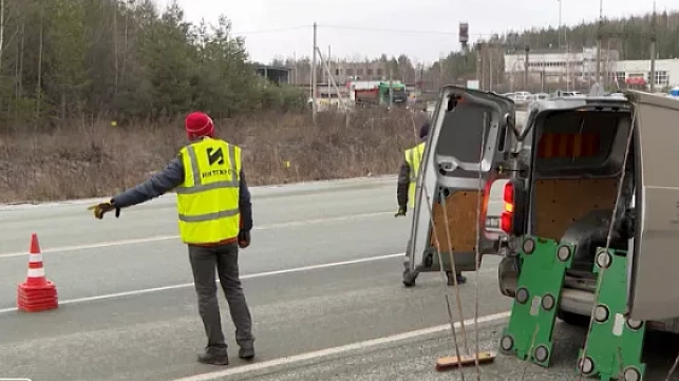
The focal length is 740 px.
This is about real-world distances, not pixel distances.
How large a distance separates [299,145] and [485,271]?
2072cm

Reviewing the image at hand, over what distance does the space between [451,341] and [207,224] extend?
6.82 feet

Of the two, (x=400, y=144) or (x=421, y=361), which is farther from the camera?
(x=400, y=144)

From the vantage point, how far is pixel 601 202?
6.45 m

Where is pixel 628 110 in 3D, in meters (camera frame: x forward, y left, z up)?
(5.56, -2.18, 0.60)

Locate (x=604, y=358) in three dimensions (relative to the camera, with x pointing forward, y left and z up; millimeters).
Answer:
(4819, -1731, -1096)

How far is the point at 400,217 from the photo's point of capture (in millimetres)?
12315

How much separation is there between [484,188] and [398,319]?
57.3 inches

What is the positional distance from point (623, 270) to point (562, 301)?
1.90 feet

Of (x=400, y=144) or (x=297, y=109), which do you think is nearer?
(x=400, y=144)

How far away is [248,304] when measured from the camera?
707 centimetres

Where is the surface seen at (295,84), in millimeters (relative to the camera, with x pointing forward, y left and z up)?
(63863, 3792, 9042)

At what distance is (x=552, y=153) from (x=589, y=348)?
1894 mm

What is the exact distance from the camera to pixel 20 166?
2424 centimetres

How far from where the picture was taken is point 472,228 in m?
6.14

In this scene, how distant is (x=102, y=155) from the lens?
92.0ft

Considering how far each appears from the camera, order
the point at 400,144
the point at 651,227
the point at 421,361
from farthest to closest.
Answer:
the point at 400,144, the point at 421,361, the point at 651,227

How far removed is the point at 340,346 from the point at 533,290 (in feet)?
4.98

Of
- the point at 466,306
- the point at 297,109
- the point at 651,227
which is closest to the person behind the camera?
the point at 651,227

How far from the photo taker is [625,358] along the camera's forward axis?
4.68 meters

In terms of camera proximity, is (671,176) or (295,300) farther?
(295,300)

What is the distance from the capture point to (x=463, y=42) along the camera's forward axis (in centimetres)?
3433

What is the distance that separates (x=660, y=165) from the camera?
4.35m
